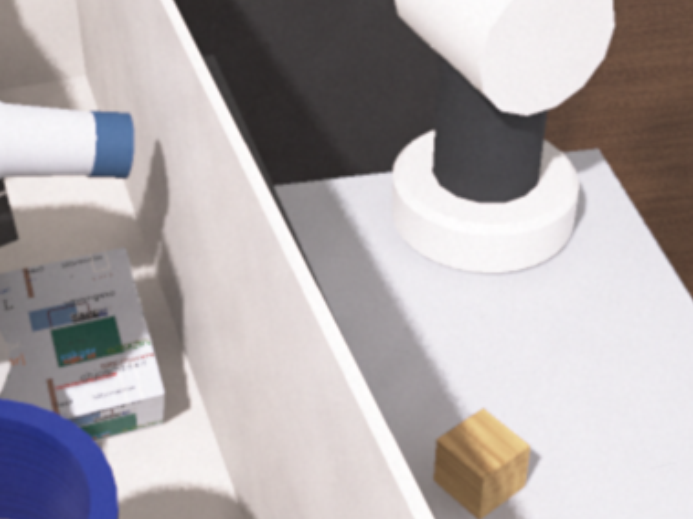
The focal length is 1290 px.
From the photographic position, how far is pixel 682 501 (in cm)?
61.2

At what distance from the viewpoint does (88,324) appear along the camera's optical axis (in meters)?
0.620

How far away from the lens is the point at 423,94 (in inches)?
47.32

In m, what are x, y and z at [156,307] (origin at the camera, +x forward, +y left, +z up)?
(0.703, 0.103, -0.026)

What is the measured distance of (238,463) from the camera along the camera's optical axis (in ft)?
1.896

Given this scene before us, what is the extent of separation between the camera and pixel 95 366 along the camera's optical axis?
0.610m

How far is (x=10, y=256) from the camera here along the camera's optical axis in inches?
28.91

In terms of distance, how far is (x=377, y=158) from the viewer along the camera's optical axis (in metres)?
1.240

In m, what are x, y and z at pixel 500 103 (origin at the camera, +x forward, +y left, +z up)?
(0.658, -0.079, 0.081)

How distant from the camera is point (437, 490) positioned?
0.616m

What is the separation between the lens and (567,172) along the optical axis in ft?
2.462
